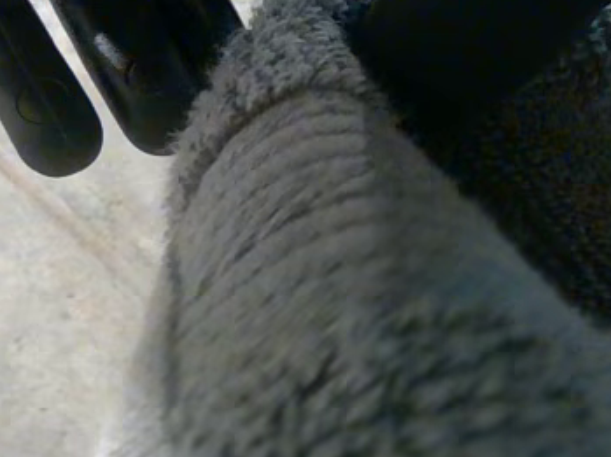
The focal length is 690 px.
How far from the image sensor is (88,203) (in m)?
0.783

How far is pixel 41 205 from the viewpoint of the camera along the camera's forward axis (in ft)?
2.525

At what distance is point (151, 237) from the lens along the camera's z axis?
0.781 m

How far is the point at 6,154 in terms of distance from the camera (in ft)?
2.573

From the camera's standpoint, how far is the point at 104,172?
2.627ft

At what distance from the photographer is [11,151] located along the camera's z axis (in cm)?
78.8

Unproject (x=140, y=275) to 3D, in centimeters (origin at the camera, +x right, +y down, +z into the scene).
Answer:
(-18.4, 5.2, 76.0)

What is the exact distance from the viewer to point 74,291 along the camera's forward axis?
0.740 m

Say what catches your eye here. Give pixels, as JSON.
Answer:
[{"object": "grey towel", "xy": [410, 351]}]

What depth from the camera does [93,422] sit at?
69.5 centimetres
